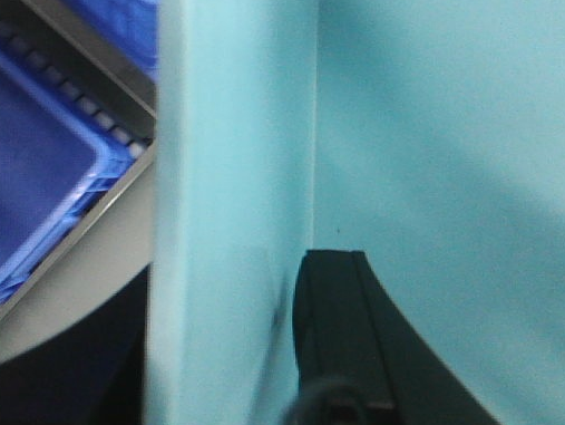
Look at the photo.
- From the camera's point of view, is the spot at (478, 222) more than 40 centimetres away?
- Nope.
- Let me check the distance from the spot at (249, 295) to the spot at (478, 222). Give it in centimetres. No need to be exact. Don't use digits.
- Ten centimetres.
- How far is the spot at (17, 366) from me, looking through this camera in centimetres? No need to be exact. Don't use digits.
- Seven centimetres.
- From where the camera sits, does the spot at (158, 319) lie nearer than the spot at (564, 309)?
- Yep.
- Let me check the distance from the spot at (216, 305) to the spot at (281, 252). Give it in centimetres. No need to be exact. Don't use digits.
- Five centimetres.
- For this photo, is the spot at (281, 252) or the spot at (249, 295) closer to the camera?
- The spot at (249, 295).
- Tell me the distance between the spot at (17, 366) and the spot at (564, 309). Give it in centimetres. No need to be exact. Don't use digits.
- Fifteen centimetres.
